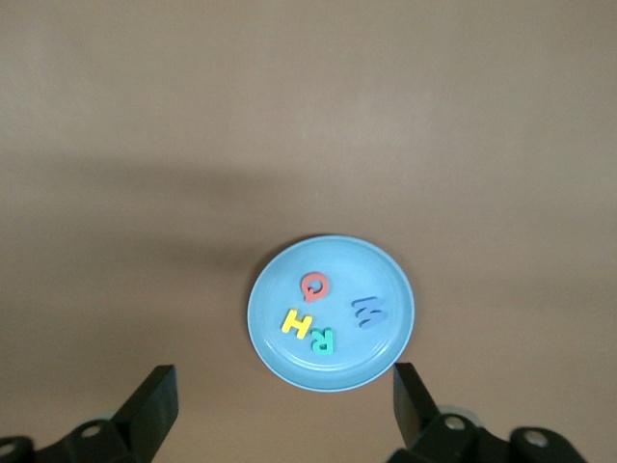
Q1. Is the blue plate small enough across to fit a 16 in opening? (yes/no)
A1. yes

